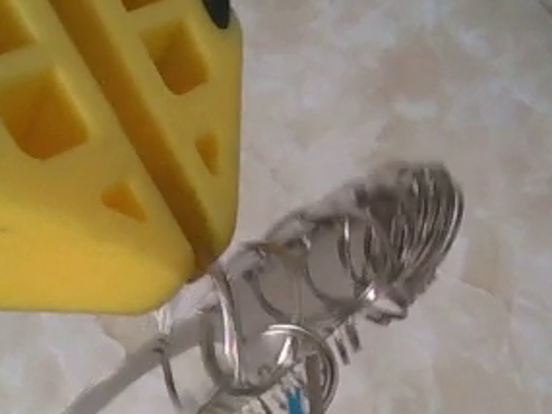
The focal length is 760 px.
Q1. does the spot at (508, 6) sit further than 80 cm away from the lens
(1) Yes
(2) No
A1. (2)

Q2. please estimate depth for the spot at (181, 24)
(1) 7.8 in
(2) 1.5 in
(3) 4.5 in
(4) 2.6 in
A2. (3)

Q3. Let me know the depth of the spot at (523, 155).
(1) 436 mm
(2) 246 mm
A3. (1)

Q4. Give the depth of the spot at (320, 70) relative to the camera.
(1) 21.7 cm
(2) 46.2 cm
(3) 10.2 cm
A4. (2)

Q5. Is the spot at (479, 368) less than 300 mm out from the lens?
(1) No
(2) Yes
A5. (1)

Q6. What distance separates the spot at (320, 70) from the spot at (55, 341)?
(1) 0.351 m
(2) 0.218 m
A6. (2)

